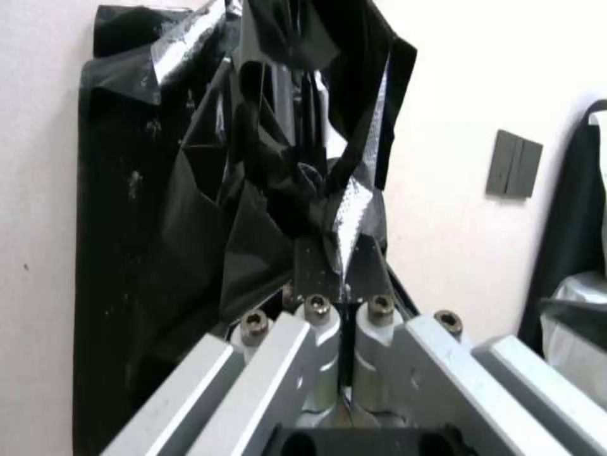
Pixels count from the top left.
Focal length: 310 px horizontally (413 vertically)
Input: depth from camera for the surface at (581, 368)
Output: ~27.4 inches
